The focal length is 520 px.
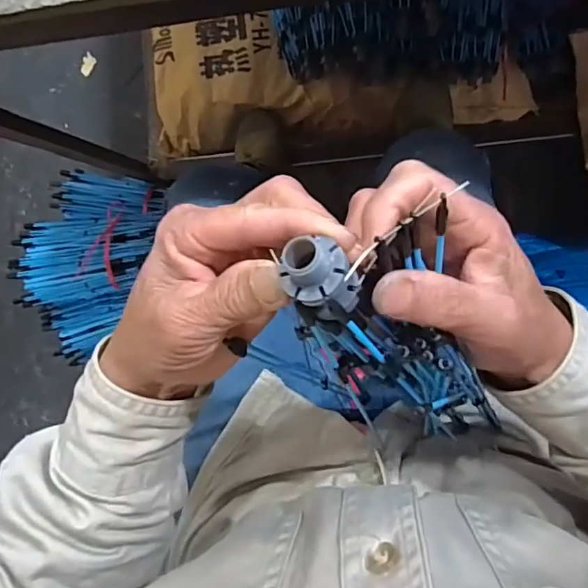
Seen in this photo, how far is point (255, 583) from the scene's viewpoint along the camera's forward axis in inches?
9.18

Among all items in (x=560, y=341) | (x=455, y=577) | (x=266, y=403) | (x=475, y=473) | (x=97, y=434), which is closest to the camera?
(x=455, y=577)

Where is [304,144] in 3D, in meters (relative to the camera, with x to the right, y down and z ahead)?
(0.021, -0.271, 0.896)

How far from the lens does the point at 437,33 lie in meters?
0.704

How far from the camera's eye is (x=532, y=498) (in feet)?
1.135

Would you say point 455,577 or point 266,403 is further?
point 266,403

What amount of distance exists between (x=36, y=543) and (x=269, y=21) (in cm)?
78.7

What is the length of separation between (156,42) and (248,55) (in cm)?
18.6

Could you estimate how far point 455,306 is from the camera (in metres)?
0.199

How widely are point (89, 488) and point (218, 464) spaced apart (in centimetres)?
19.7

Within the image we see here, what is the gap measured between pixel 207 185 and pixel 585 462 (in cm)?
83.1

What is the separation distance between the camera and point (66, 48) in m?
1.063

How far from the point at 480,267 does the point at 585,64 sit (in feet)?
2.277

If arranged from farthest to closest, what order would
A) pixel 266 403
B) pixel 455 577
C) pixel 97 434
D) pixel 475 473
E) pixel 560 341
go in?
pixel 266 403 > pixel 475 473 > pixel 97 434 > pixel 560 341 > pixel 455 577

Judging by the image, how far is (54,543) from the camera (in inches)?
10.83

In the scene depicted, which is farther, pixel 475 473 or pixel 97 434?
pixel 475 473

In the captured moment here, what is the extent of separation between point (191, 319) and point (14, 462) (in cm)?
14.7

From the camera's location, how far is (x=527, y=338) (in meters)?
0.214

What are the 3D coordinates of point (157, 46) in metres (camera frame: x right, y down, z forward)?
(-0.240, -0.445, 0.890)

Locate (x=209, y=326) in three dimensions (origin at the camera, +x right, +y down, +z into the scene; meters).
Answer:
(-0.032, 0.010, 0.209)

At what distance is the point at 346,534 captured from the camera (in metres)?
0.232

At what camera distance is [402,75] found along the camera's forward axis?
0.814m
